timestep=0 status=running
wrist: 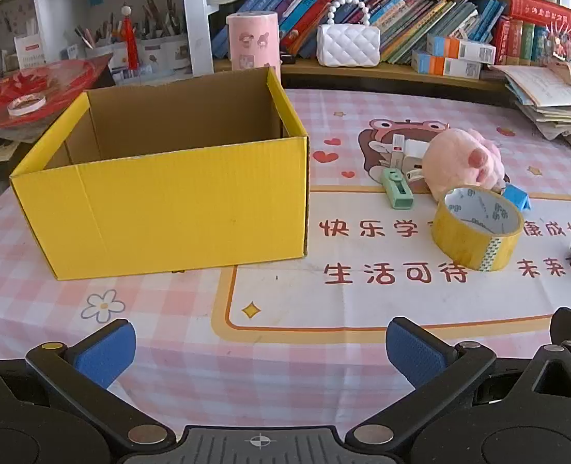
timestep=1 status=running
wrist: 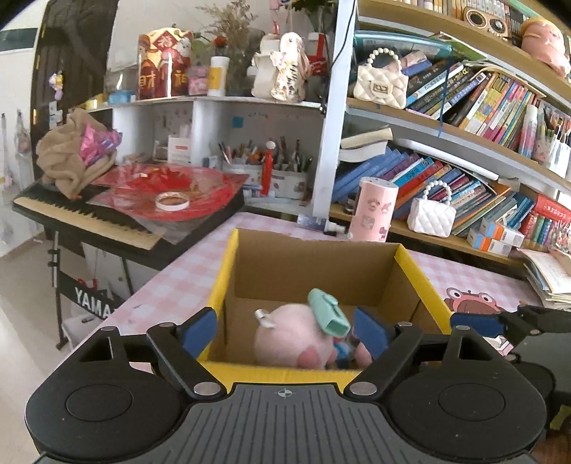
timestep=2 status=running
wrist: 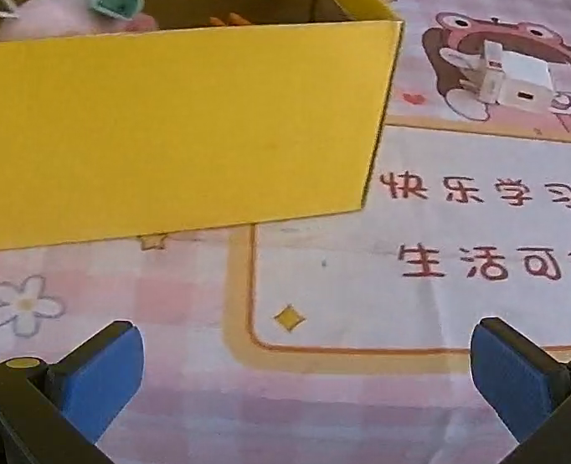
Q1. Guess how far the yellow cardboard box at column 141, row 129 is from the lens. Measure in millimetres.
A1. 280 millimetres

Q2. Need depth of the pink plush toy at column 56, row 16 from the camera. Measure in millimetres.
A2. 281 millimetres

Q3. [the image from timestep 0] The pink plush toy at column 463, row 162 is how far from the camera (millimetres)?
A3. 380 millimetres

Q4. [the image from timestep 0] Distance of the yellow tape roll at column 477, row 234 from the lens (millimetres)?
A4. 321 millimetres

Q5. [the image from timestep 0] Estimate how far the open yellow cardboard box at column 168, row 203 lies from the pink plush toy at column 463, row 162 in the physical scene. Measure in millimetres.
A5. 302 millimetres

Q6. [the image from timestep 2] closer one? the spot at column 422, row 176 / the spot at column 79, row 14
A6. the spot at column 79, row 14

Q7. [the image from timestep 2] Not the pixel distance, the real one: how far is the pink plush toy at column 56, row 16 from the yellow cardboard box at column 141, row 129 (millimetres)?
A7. 74 millimetres

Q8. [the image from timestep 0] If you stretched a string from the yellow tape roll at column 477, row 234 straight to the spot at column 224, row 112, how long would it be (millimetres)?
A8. 337 millimetres

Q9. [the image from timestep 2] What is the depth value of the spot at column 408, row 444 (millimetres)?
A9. 286 millimetres

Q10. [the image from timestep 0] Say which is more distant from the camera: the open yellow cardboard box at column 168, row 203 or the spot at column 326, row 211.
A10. the spot at column 326, row 211

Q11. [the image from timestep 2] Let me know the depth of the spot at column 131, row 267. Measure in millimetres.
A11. 313 millimetres

